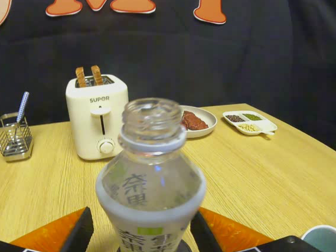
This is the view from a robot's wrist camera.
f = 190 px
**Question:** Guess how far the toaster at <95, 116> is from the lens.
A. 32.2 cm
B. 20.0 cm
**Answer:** A

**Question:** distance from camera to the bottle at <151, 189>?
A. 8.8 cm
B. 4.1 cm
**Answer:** A

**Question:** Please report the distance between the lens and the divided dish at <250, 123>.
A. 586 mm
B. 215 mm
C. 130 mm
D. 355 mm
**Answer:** A

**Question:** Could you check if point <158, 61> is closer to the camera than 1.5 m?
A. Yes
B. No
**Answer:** A

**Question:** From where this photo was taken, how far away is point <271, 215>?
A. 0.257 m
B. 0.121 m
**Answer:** A

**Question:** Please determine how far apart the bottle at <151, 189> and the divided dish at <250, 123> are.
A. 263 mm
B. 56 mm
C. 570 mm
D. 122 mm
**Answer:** C

